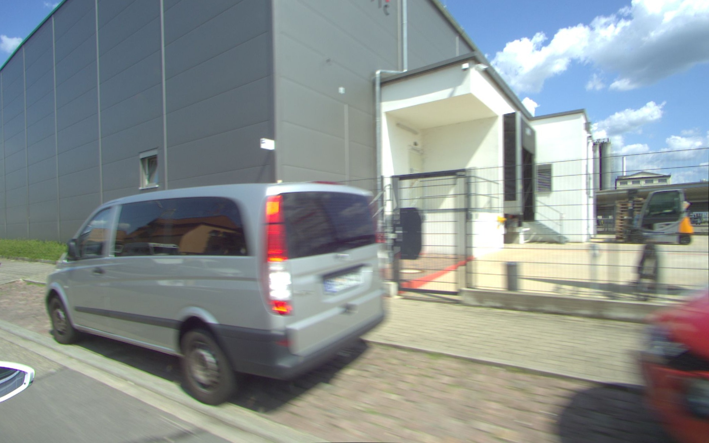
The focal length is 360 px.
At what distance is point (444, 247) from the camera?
10.9 meters

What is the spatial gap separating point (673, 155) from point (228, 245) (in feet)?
19.4

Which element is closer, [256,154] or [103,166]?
[256,154]

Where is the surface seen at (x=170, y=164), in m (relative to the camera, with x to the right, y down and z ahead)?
(-5.75, -1.90, 11.26)

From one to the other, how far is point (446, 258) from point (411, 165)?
451 cm

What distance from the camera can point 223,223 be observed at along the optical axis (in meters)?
5.29

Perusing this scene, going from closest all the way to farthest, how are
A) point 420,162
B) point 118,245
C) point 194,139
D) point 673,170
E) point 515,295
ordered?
point 118,245 < point 673,170 < point 515,295 < point 194,139 < point 420,162

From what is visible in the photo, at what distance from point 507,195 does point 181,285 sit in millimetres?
11718

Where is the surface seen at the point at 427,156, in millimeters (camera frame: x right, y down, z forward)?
(2852, -2717, 14290)

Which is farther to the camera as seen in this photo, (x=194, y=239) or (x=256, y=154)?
(x=256, y=154)

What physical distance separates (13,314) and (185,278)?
6.09 metres

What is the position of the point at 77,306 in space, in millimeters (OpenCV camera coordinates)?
(-3424, 925, 4480)

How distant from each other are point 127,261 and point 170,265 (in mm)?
771

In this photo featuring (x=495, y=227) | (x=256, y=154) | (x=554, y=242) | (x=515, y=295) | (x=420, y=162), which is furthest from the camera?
(x=554, y=242)

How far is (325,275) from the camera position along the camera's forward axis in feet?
10.1

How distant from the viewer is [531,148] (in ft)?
46.8

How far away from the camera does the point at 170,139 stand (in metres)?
11.2

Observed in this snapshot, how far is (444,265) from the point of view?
30.3ft

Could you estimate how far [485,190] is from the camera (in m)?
13.0

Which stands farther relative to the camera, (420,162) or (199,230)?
(420,162)

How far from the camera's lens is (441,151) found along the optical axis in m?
14.0

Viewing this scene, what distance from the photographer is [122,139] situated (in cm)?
1327

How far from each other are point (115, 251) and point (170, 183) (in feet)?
26.2
